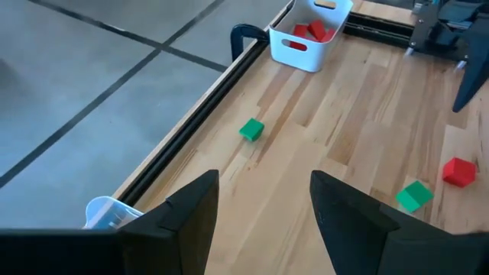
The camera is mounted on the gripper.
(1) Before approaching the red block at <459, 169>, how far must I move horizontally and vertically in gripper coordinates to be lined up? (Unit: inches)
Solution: right: 12.5 in / down: 4.5 in
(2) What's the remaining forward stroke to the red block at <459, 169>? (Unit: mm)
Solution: 243 mm
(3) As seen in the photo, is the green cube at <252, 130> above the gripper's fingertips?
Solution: yes
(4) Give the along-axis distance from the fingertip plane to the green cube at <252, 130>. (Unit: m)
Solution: 0.333 m
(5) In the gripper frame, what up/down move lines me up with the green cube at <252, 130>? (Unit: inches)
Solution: down: 3.2 in
